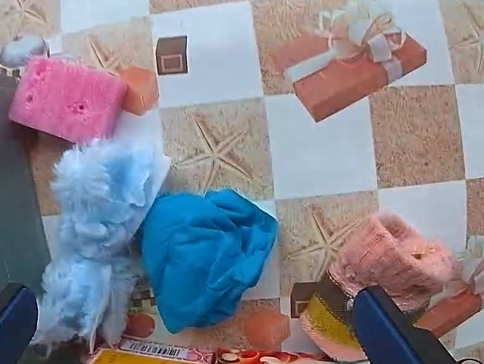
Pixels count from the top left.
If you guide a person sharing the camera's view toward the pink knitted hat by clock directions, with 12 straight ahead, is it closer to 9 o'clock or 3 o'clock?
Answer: 3 o'clock
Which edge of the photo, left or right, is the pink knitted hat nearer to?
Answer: right
